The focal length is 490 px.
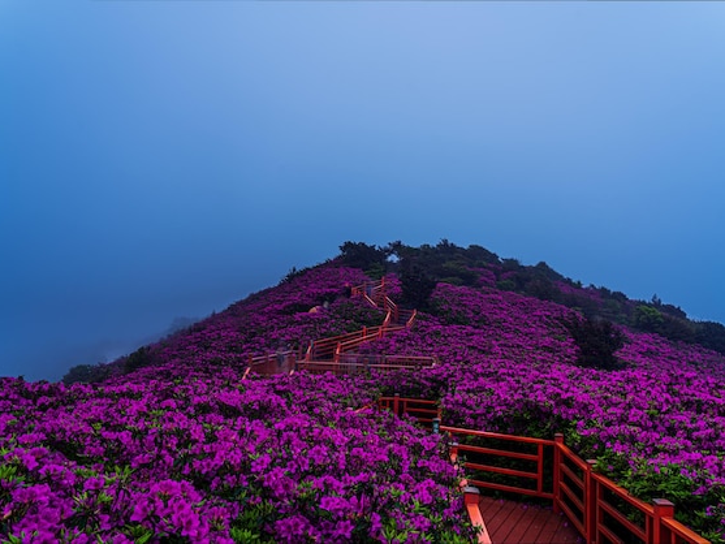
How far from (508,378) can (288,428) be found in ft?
20.3

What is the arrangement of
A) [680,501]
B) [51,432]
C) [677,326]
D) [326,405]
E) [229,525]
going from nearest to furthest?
[229,525]
[680,501]
[51,432]
[326,405]
[677,326]

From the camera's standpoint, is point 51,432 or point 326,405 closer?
point 51,432

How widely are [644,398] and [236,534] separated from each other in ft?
23.8

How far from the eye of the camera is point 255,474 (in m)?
3.62

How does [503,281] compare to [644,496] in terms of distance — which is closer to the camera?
[644,496]

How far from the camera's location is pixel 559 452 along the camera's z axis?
21.3 feet

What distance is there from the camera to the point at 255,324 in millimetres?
24063

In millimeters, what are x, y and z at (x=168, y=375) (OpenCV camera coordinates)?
(-7065, 3787, 18026)

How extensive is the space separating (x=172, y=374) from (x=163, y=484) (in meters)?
16.1

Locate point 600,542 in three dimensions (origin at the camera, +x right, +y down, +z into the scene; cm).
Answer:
(249, 282, 509)

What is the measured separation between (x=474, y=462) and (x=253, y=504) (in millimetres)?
5115

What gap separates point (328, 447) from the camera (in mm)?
4492

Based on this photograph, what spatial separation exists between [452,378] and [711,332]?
25.0 m

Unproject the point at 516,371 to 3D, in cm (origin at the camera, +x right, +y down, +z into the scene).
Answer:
(339, 220, 1078)

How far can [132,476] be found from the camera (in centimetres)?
365

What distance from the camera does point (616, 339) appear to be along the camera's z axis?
1797 cm

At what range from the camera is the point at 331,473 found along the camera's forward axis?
3794mm

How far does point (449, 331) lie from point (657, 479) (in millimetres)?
16363

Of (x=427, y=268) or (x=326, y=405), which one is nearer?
(x=326, y=405)

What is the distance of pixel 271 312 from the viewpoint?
2587 cm

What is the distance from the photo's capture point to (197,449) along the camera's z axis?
4074mm

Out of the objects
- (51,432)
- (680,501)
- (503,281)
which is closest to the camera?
(680,501)
